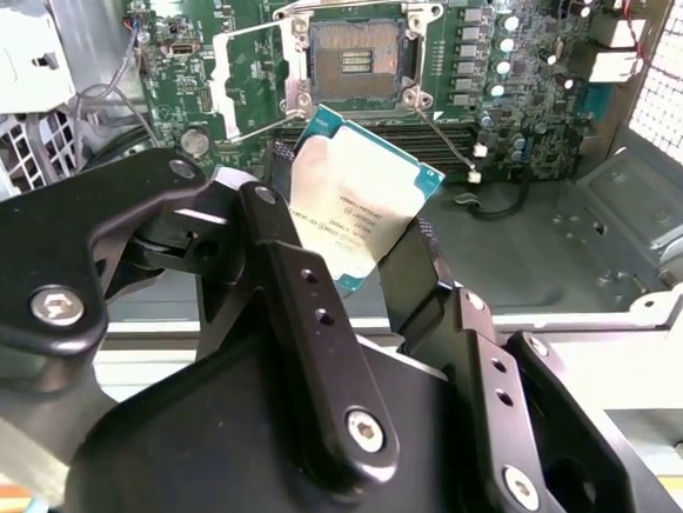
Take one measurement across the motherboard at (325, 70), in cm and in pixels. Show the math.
Actual size: about 30.2 cm
Edge pixels: (140, 70), (635, 70)
Apparent size = 635 - 140 = 495 px
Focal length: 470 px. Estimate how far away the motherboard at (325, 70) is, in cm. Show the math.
Distance from the camera = focal length * actual size / apparent size = 470 * 30.2 / 495 = 28.7 cm
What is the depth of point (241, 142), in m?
0.33
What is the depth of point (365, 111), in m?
0.32
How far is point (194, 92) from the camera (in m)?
0.31
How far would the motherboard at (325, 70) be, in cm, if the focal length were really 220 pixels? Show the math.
Distance from the camera = focal length * actual size / apparent size = 220 * 30.2 / 495 = 13.4 cm
